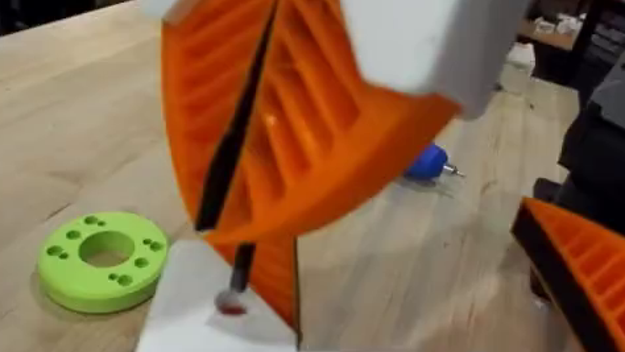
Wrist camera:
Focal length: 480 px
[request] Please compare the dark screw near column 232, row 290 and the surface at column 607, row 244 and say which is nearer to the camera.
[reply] The dark screw near column 232, row 290
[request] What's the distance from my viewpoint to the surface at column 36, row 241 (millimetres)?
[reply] 351 mm
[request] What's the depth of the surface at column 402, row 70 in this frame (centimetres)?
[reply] 9.4 cm
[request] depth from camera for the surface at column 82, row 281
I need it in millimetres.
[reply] 305 mm
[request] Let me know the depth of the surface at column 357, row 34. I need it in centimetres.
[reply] 10.0 cm
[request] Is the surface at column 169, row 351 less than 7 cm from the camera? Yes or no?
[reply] No
